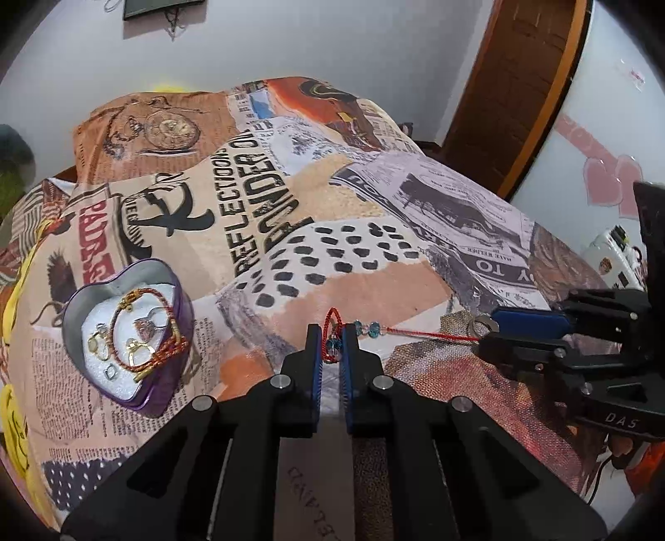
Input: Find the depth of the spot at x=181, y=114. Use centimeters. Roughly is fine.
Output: 43 cm
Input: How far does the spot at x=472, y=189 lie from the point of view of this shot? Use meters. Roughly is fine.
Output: 0.32 m
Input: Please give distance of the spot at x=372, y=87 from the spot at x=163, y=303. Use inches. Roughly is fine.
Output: 69 in
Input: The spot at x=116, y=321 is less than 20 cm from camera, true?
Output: Yes
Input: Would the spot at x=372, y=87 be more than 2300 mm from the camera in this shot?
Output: No
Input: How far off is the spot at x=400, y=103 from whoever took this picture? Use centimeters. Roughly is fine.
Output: 154 cm
